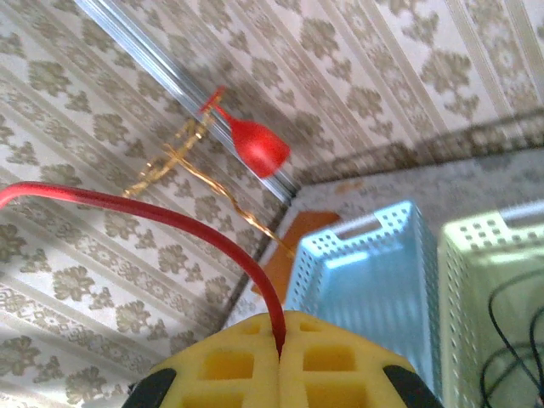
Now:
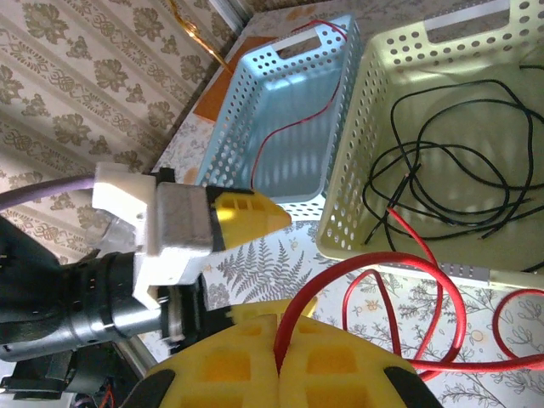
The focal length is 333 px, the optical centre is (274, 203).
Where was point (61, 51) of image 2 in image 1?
[130, 245]
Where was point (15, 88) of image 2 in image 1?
[87, 285]
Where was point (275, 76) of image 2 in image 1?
[336, 255]
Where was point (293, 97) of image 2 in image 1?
[359, 275]
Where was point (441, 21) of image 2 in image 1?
[519, 210]
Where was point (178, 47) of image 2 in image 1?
[233, 224]
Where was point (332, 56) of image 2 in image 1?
[395, 236]
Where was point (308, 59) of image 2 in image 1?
[369, 239]
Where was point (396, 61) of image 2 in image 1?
[473, 246]
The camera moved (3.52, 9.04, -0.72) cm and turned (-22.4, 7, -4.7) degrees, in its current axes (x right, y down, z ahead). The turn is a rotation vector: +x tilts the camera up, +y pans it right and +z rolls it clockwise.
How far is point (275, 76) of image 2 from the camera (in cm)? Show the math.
Match in image 1: (336, 255)
Lens distortion: small
With the camera's turn undone = (336, 255) rotated by (22.4, -7, 4.7) degrees = (296, 126)
Shift in y = 126 − 76 = 50 px
Pixels from centre = 126 − 203 = -77 px
Depth = (focal length × move down − pixels from centre × move ahead) / shift = (333 × 9.04 − (-77) × (-0.72)) / 50 = (3010.32 − 55.44) / 50 = 2954.88 / 50 = 59.1 cm
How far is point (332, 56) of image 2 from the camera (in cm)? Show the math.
Match in image 1: (395, 236)
Lens distortion: small
With the camera's turn undone = (395, 236) rotated by (22.4, -7, 4.7) degrees = (356, 112)
Shift in y = 112 − 56 = 56 px
Pixels from centre = 112 − 203 = -91 px
Depth = (focal length × move down − pixels from centre × move ahead) / shift = (333 × 9.04 − (-91) × (-0.72)) / 56 = (3010.32 − 65.52) / 56 = 2944.8 / 56 = 52.6 cm
